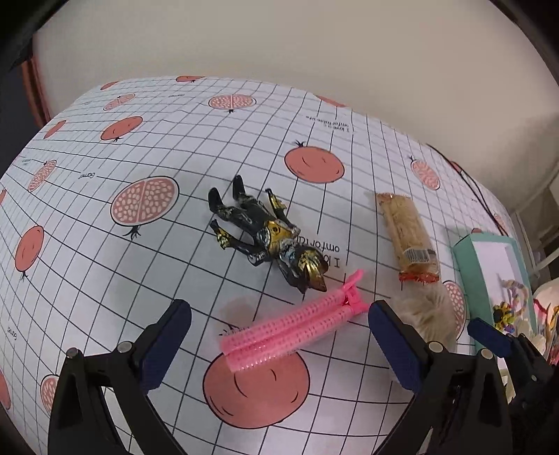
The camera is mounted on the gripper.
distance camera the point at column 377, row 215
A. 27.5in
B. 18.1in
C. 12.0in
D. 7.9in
D
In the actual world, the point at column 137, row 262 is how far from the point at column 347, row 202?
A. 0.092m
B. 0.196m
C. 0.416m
B
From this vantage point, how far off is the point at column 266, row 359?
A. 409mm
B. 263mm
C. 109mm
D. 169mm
C
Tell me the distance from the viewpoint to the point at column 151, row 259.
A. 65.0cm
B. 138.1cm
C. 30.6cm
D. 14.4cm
D
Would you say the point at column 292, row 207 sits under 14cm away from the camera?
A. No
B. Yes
A
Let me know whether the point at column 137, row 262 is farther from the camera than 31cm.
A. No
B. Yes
A
